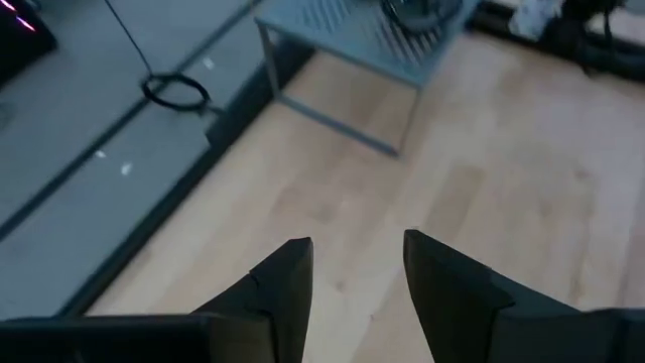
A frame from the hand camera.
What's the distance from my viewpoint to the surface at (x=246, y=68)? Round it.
around 175 cm
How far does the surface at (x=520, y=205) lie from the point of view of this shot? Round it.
around 44 cm
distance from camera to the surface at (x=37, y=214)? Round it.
around 140 cm
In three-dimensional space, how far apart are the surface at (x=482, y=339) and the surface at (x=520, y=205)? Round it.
around 45 cm
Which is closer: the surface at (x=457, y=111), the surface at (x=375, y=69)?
the surface at (x=375, y=69)
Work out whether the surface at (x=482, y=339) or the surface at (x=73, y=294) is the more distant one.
the surface at (x=73, y=294)
